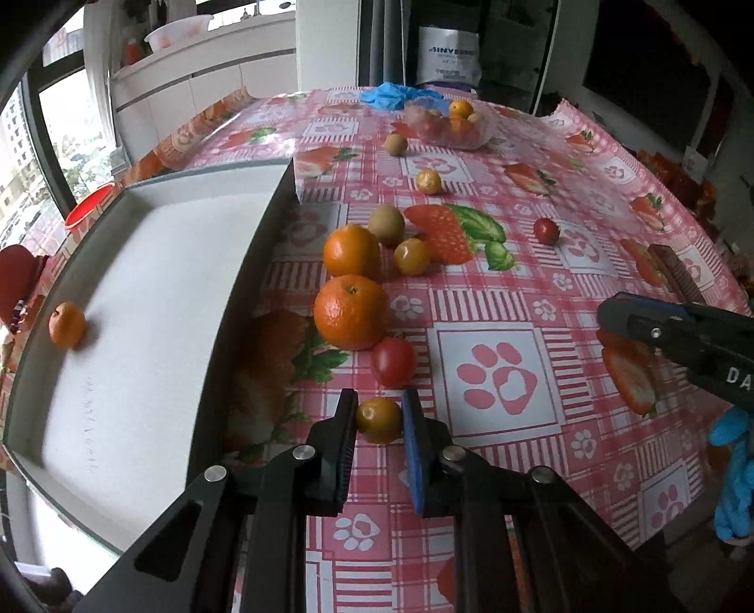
In the real scene, the grey tray at [245, 264] and the kiwi at [387, 225] are separated by 0.096 m, point to point.
Along the camera's viewing axis, the small orange kumquat at [378, 420] is 0.108 m out.
The red tomato at [392, 362] measures 0.022 m across.
The distance from the red tomato at [392, 362] to the small orange kumquat at [378, 420] is 0.034 m.
